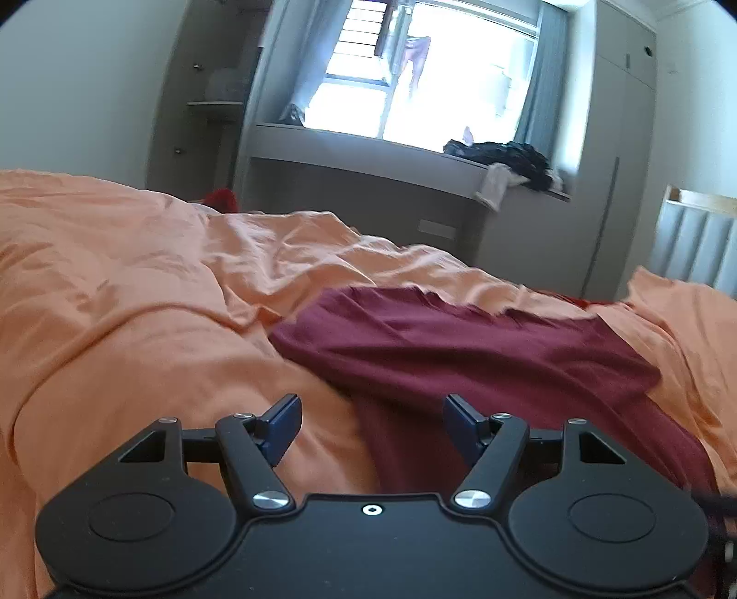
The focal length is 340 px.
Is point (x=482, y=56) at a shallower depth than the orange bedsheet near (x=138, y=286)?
no
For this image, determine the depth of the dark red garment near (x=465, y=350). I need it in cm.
25.4 cm or so.
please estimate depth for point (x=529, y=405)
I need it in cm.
That's 21.0 cm.
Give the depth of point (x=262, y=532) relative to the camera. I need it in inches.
Somewhere near 2.0 in.
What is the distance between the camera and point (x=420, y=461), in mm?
That's 170 mm.
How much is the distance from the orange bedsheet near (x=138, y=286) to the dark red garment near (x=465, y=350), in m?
approx 0.279 m
